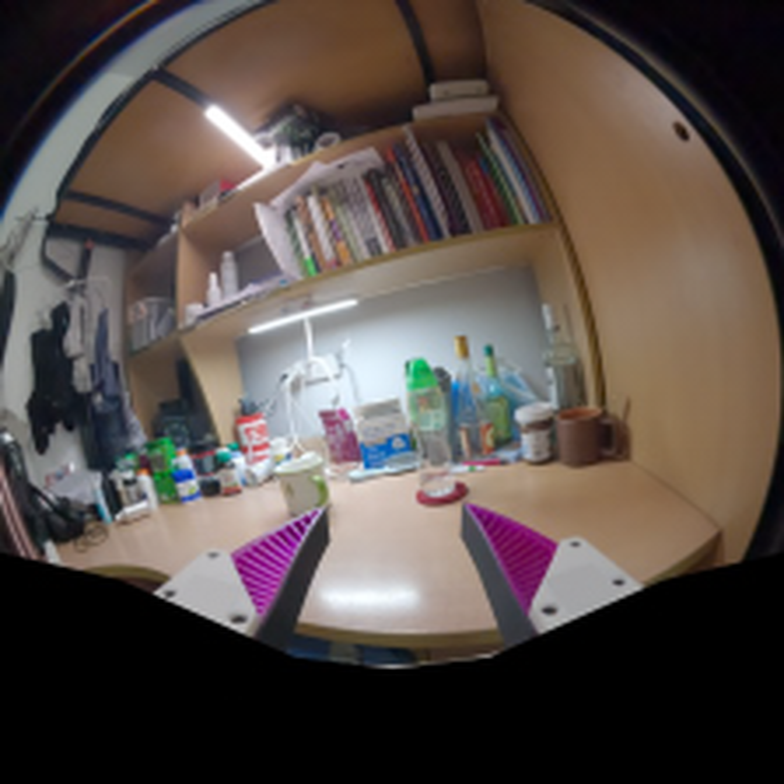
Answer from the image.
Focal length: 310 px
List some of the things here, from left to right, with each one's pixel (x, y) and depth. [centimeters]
- white green mug: [302, 481]; 50.4 cm
- book: [383, 232]; 61.3 cm
- book: [397, 173]; 57.4 cm
- book: [418, 159]; 52.7 cm
- book: [432, 229]; 56.5 cm
- red coaster: [456, 491]; 49.5 cm
- book: [456, 218]; 55.5 cm
- book: [470, 211]; 54.4 cm
- glass bottle: [474, 432]; 62.9 cm
- book: [491, 218]; 56.7 cm
- glass bottle: [498, 411]; 66.8 cm
- glass bottle: [561, 362]; 57.4 cm
- brown mug: [586, 435]; 45.2 cm

